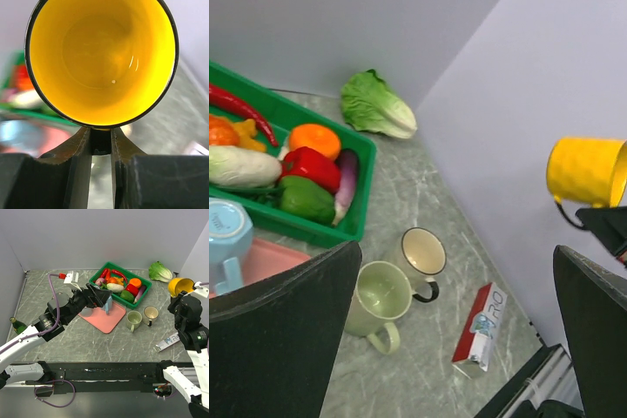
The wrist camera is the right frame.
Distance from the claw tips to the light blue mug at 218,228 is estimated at 0.34 metres.
